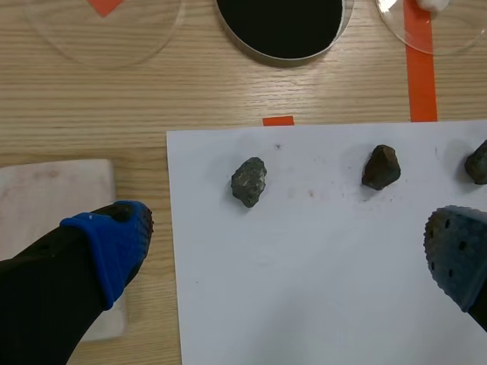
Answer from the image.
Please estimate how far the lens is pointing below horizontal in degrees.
81
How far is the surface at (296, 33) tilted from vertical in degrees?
86
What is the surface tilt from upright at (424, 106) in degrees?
90
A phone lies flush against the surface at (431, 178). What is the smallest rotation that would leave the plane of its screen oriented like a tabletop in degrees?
0
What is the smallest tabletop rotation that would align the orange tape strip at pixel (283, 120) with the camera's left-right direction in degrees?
2
